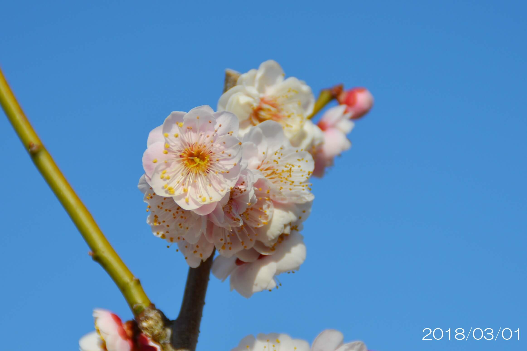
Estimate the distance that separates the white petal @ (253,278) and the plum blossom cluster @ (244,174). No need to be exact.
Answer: Around 32 millimetres, point to point.
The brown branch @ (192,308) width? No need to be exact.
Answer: roughly 6 millimetres
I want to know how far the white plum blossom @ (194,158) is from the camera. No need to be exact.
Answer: It's roughly 211 millimetres from the lens.
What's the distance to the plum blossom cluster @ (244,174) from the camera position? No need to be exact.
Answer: 201 millimetres or so.
